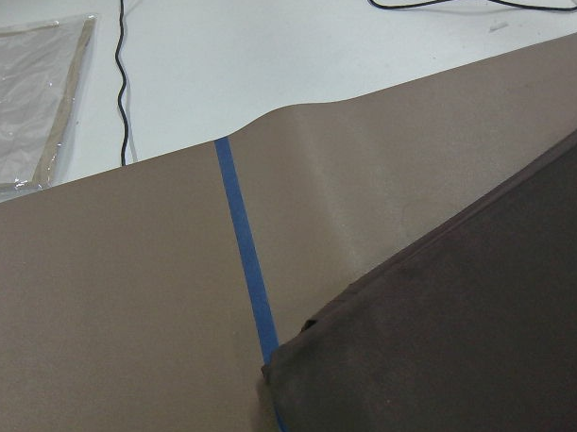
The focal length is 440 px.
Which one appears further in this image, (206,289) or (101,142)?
(101,142)

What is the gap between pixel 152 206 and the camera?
0.30 metres

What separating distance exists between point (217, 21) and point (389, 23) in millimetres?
215

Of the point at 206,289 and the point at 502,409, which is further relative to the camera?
the point at 206,289

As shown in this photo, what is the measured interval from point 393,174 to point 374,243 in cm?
5.2

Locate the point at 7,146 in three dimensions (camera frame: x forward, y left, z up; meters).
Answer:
(0.485, 0.309, 0.076)

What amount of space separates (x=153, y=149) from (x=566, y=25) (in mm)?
465

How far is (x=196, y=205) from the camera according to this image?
296 millimetres

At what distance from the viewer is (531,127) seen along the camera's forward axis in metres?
0.29

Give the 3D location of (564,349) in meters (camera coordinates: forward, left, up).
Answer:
(0.217, -0.138, -0.067)

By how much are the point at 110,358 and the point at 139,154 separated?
26.7cm

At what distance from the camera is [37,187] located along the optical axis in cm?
44.8

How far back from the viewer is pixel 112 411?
0.24 metres

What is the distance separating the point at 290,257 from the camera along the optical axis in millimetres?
265

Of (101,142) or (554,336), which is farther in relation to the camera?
(101,142)

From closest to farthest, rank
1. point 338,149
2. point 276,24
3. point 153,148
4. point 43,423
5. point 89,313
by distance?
point 43,423, point 89,313, point 338,149, point 153,148, point 276,24

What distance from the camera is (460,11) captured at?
0.51 metres

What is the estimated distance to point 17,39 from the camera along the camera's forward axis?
0.59 m

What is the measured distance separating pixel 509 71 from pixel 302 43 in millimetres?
268

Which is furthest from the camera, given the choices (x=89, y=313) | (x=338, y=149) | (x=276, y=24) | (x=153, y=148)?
(x=276, y=24)

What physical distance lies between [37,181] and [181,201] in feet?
0.79

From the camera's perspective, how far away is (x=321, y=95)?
18.59 inches

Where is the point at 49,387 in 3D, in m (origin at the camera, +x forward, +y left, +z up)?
(0.248, 0.135, -0.097)
